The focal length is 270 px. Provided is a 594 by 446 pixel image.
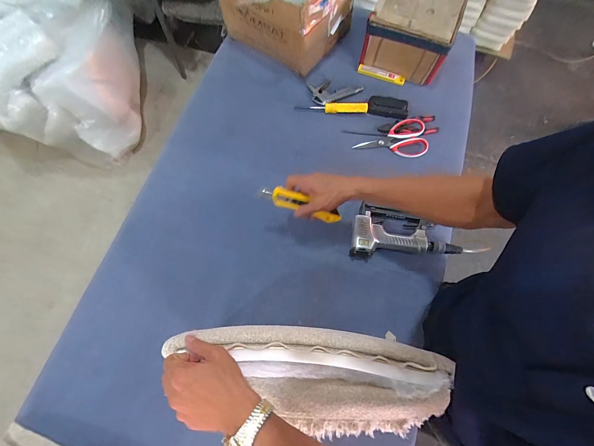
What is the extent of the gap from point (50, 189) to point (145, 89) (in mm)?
797

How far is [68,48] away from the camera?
1201 mm

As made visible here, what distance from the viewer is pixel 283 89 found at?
0.728 m

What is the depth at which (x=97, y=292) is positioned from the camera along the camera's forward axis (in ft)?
1.892

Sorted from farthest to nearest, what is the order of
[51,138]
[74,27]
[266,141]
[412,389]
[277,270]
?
[51,138] → [74,27] → [266,141] → [277,270] → [412,389]

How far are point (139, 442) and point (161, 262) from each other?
0.344 metres

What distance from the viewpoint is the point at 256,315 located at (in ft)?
1.919

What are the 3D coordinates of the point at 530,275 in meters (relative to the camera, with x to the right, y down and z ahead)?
(0.234, 0.052, 0.264)

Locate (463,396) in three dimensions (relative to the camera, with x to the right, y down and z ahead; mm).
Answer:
(193, 201, 306)

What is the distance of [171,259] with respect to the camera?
608 millimetres

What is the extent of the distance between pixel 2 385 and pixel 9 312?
1.043 ft

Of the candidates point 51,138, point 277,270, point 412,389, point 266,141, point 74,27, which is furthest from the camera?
point 51,138

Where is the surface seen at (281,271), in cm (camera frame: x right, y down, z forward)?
(-3.5, 11.0, 61.2)

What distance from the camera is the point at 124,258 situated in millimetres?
600

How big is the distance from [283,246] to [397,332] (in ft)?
1.056

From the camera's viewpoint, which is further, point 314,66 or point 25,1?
point 25,1

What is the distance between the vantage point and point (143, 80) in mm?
1688

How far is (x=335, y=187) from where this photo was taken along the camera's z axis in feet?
1.494

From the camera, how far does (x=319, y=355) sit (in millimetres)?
368

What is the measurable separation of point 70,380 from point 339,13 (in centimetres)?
106.7

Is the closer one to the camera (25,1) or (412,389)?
(412,389)

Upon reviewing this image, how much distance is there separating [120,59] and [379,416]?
195.8 centimetres
